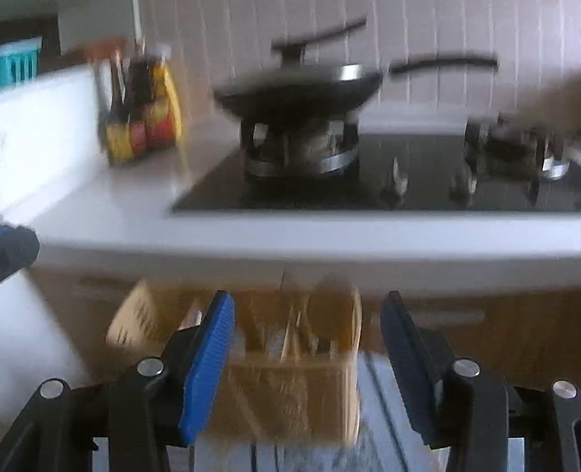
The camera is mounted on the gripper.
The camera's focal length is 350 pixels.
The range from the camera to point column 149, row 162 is 74.1cm.
